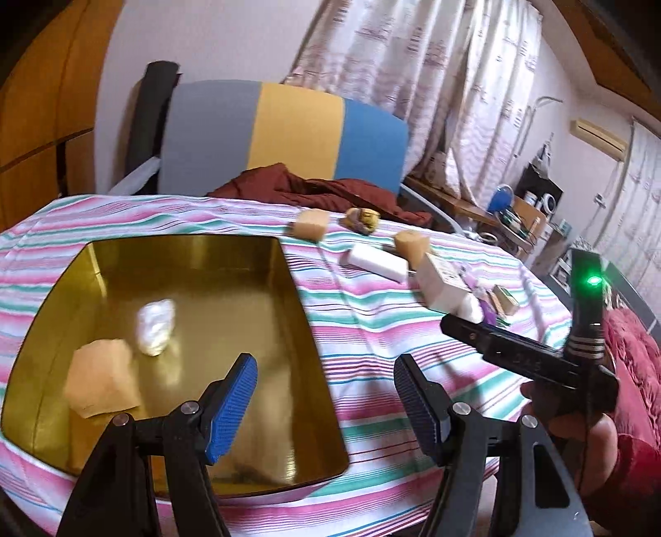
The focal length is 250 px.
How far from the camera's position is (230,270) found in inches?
12.45

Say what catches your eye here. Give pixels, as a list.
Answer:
- tan sponge [101,380]

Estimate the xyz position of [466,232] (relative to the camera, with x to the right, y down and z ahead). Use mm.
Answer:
(783, -311, 1222)

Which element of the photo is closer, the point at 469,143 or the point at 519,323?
the point at 519,323

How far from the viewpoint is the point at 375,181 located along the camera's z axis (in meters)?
1.12

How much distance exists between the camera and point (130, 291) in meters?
0.24

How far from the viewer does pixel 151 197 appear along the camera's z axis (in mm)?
434

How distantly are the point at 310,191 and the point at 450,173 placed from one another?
99.5cm

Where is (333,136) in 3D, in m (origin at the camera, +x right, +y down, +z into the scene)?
(0.036, -0.652, 0.950)

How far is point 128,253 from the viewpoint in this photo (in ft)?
0.84

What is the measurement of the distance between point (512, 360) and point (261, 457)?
183 mm

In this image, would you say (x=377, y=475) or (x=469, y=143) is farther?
(x=469, y=143)

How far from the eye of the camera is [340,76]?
93.5 cm

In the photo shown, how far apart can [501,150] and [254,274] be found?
1.99 m

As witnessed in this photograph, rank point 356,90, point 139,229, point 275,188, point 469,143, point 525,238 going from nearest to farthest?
point 139,229 → point 275,188 → point 356,90 → point 469,143 → point 525,238

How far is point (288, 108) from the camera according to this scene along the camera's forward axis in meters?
0.84

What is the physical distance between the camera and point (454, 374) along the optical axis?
25.9 cm

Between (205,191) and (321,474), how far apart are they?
1029 millimetres
